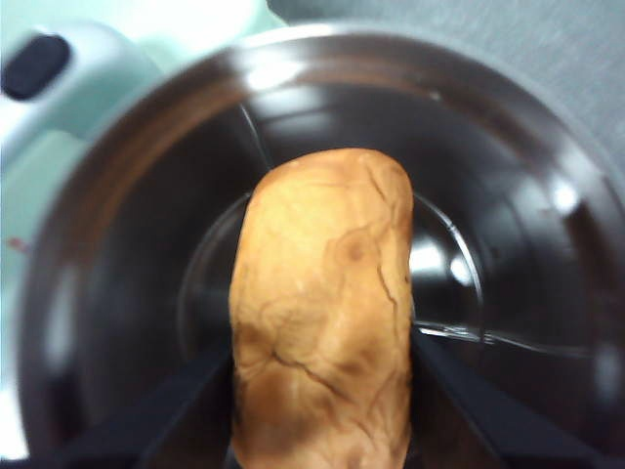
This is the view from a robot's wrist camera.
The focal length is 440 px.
Depth estimate for the potato at (321, 314), please.
(A) 0.047 m
(B) 0.095 m
B
So how far away from us is the spot at pixel (278, 74) in this picture?
(A) 0.122 m
(B) 0.193 m
A
Guess how far the spot at pixel (250, 118) is from the lens.
(A) 0.130 m
(B) 0.074 m
A
Of the spot at pixel (560, 433) and the spot at pixel (258, 224), which one is farther from the camera?
(A) the spot at pixel (258, 224)
(B) the spot at pixel (560, 433)
A
